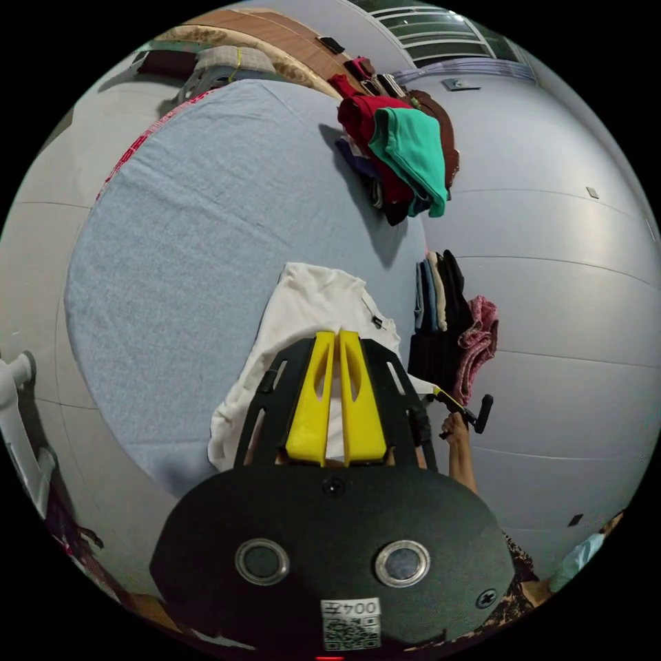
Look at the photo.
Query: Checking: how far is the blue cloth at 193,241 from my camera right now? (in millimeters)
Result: About 163 mm
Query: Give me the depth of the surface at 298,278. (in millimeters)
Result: About 275 mm
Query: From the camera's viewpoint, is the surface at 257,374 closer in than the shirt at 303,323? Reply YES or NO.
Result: YES
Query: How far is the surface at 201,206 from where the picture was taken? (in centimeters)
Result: About 16.0 cm
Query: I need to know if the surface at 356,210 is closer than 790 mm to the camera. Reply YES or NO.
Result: YES
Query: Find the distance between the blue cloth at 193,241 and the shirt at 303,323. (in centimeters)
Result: About 18.2 cm
